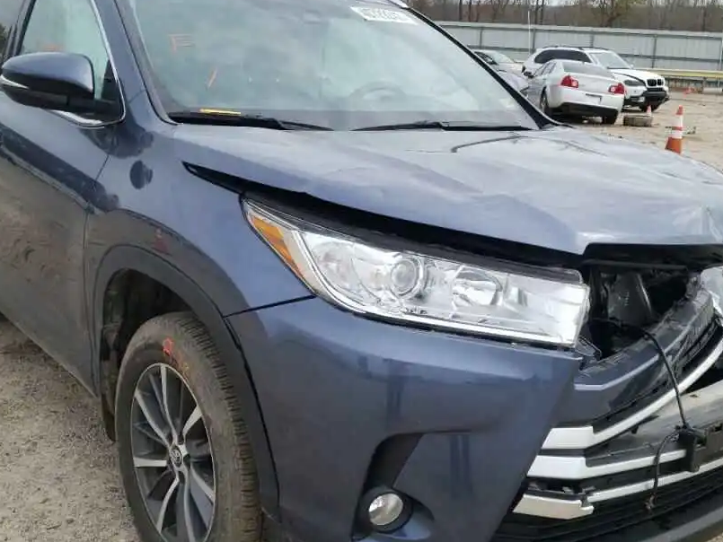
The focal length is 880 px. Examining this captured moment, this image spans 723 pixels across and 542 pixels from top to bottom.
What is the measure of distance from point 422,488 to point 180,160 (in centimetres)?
111

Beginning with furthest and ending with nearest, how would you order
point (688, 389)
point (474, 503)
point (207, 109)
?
point (207, 109) → point (688, 389) → point (474, 503)

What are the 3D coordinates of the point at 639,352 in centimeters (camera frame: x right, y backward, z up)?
(67, -213, -20)

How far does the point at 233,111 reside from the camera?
2.73 metres

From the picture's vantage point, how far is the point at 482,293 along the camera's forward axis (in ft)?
6.46

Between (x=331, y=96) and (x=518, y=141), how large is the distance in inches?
25.3

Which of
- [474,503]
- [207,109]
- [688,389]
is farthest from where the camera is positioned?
[207,109]

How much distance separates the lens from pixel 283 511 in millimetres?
2109

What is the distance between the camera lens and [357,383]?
1.92m

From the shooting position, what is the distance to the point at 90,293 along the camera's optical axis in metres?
2.78

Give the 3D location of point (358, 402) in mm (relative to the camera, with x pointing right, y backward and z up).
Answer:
(-6, -1926, -288)

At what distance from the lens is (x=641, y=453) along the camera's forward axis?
6.80 ft

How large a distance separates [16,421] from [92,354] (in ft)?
3.41

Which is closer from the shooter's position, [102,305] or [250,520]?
[250,520]

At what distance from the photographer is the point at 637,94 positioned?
2256 cm

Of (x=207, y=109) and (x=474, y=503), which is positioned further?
(x=207, y=109)

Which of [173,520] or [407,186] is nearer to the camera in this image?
[407,186]

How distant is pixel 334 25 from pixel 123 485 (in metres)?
1.83

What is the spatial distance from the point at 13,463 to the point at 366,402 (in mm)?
1992

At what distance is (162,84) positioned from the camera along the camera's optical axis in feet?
8.99

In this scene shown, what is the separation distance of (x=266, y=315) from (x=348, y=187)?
356mm

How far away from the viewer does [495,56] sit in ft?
97.1

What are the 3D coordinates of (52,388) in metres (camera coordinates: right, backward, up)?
(-1.42, -4.03, -0.54)
